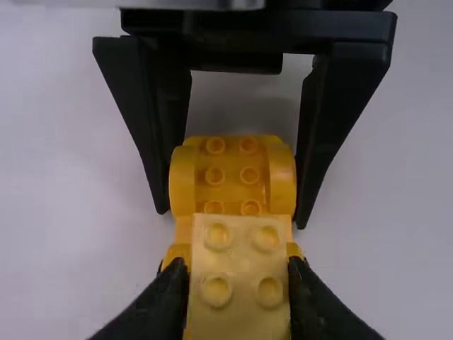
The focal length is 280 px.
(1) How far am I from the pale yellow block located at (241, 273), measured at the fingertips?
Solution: Distance is 0.8 cm.
